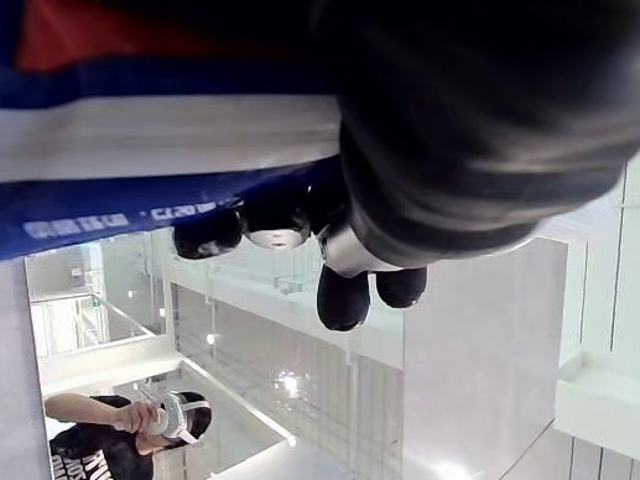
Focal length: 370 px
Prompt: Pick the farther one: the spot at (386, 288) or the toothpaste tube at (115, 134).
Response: The spot at (386, 288)

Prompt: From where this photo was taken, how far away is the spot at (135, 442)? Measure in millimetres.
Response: 1122 millimetres

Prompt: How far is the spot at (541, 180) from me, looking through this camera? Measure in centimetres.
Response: 6.1 centimetres

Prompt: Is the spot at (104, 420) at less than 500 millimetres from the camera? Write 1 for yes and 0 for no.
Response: 0

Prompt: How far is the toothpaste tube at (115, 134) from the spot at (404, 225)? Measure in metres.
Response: 0.050 metres

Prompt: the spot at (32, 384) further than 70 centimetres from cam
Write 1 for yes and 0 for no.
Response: 0

